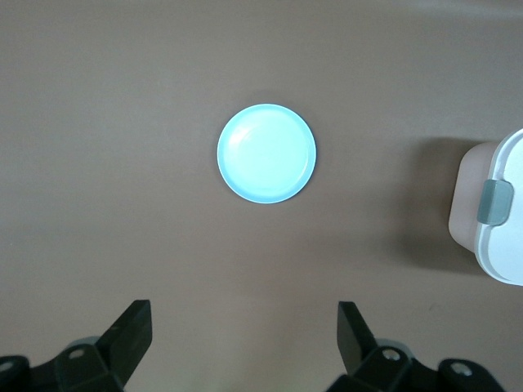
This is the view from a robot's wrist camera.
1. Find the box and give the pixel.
(x=500, y=214)
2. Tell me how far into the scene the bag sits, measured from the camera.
can't see any bag
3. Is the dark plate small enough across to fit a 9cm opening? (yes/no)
no dark plate in this image
